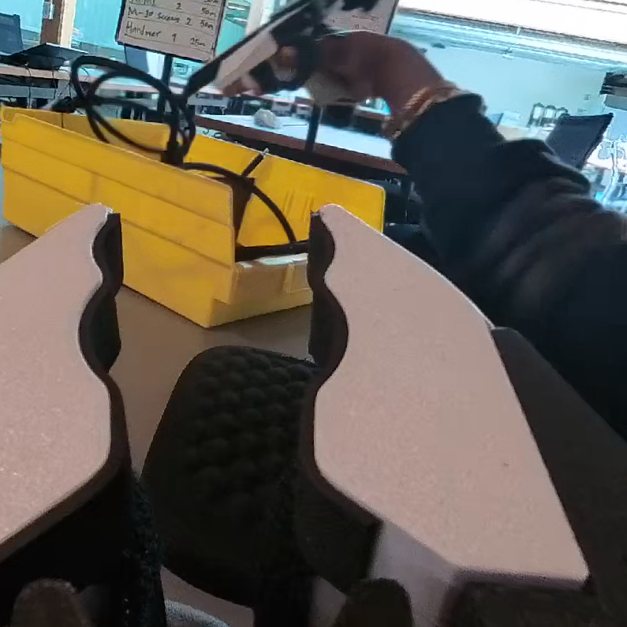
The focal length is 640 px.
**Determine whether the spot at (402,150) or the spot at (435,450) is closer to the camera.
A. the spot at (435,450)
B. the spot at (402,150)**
A. the spot at (435,450)

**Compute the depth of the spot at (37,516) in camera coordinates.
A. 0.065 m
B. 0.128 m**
A. 0.065 m

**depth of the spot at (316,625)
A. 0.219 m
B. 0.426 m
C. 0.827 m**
A. 0.219 m

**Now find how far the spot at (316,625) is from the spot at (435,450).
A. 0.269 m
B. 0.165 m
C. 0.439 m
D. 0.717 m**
B. 0.165 m

